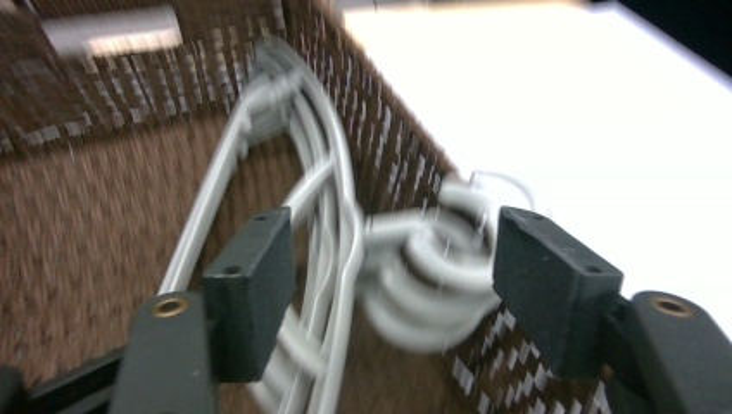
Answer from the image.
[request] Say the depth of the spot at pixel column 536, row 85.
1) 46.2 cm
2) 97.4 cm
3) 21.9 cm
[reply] 1
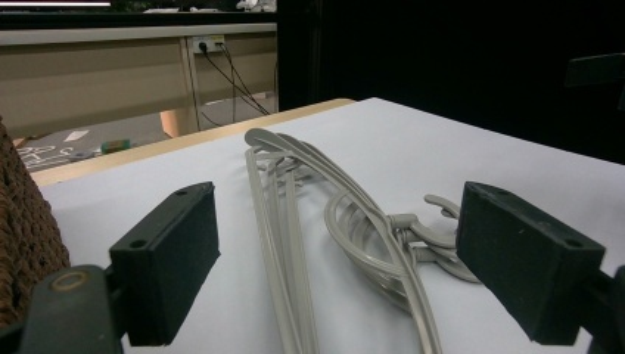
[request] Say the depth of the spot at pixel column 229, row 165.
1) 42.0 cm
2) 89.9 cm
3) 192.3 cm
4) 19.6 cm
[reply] 1
